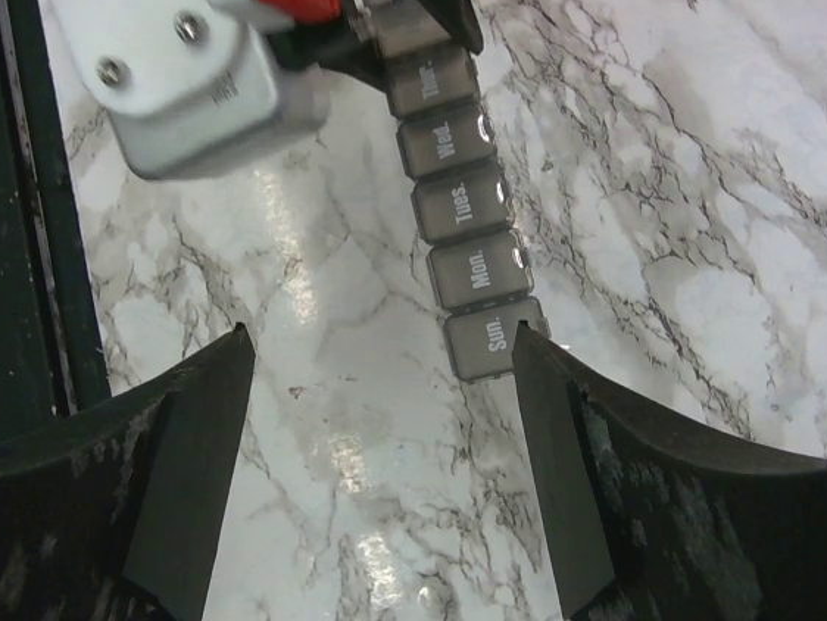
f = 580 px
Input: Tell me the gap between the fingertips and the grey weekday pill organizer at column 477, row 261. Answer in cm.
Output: approximately 9.8 centimeters
